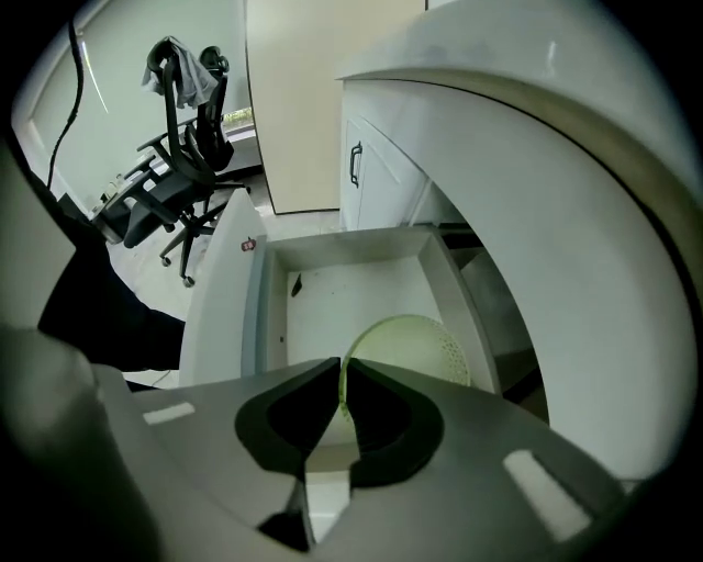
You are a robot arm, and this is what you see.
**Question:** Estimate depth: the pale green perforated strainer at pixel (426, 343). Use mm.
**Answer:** 124 mm.

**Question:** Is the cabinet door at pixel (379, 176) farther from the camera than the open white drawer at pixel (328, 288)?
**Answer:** Yes.

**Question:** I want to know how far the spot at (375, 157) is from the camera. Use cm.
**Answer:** 29.8 cm.

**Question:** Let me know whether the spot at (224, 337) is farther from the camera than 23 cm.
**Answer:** No.

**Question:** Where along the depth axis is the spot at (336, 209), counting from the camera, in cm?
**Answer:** 111.2 cm.

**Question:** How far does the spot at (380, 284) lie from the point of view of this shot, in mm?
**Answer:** 241 mm.

